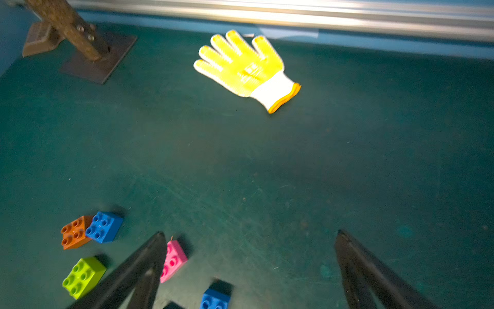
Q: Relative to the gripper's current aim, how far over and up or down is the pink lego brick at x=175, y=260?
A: 9.8 centimeters left and 13.4 centimeters down to line up with the pink lego brick at x=175, y=260.
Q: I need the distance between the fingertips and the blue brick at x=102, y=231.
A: It's 27.6 centimeters.
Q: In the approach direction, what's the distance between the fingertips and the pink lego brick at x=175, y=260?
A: I'd say 8.1 centimeters.
